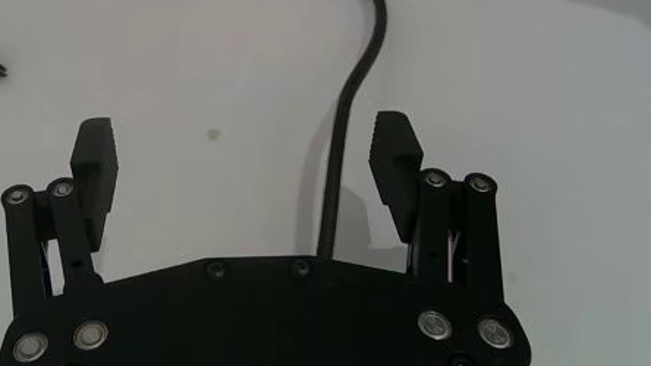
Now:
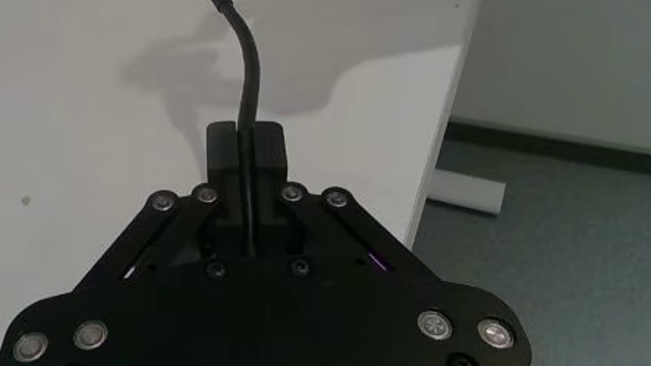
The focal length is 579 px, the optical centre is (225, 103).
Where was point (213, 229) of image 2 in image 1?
moved
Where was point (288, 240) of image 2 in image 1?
moved
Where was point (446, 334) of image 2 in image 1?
on the gripper
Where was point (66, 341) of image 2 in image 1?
on the gripper
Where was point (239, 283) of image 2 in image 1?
on the gripper
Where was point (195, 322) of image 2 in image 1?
on the gripper
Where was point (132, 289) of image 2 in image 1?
on the gripper
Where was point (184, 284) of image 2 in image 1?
on the gripper
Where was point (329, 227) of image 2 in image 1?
on the gripper
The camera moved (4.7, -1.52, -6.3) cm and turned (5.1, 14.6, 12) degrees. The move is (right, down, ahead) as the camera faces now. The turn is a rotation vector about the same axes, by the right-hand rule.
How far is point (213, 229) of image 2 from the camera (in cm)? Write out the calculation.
In image 1: it moved, so can't triangulate
Depth ~ 15.9 cm
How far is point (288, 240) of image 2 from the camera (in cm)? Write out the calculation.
In image 1: it moved, so can't triangulate
Depth ~ 16.0 cm
